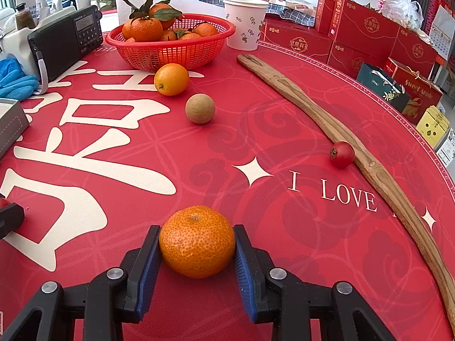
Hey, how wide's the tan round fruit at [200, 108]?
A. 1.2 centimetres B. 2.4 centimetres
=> B
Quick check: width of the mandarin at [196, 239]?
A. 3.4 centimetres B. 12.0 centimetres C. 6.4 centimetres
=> A
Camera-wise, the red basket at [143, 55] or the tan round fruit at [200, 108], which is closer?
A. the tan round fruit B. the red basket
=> A
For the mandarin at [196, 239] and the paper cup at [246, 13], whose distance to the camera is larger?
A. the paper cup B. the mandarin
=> A
